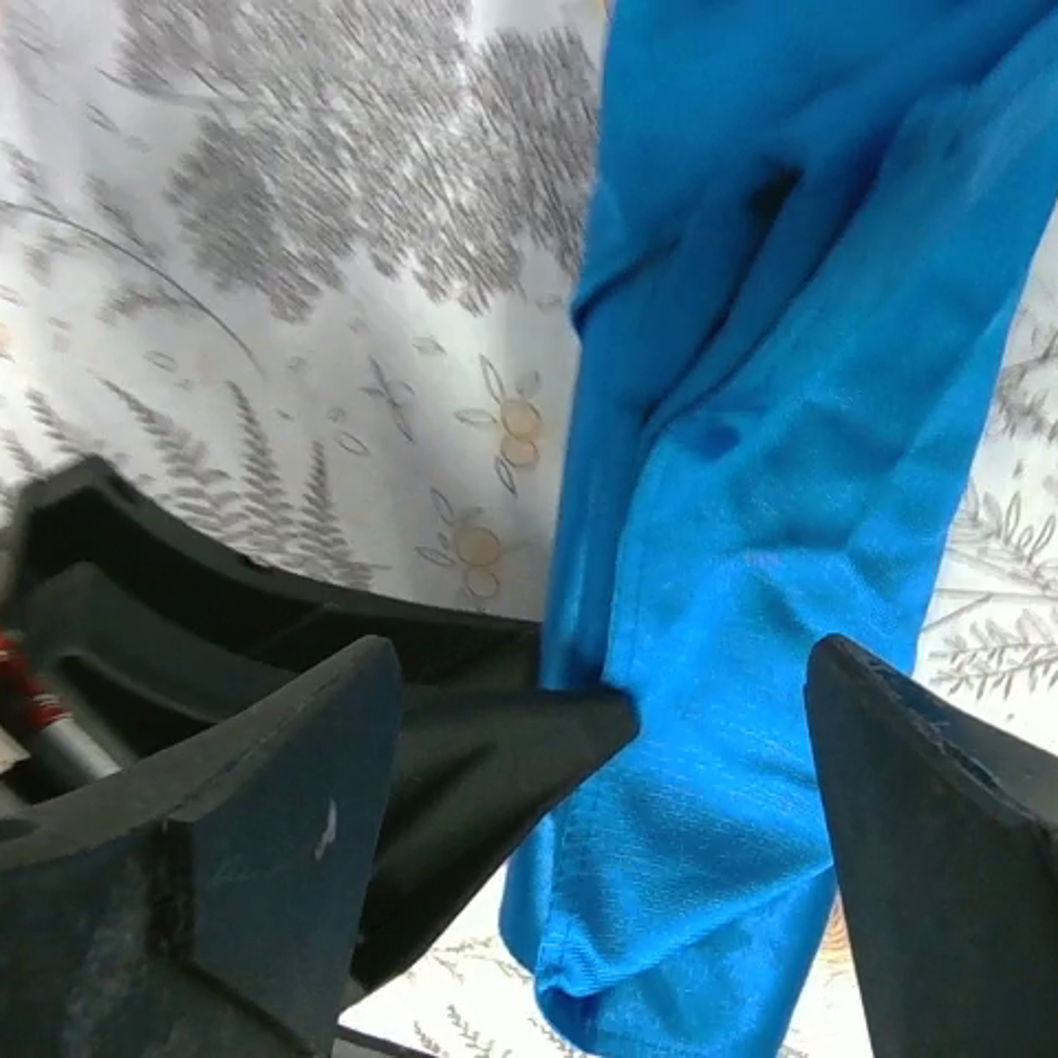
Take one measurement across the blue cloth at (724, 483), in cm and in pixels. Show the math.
Physical size ≈ 7.9 cm
Edges: (570, 433), (939, 553)
Size in the image = √((939 - 570)² + (553 - 433)²) = 388 px
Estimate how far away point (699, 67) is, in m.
0.167
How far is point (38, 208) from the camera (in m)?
0.246
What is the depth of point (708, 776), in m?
0.215
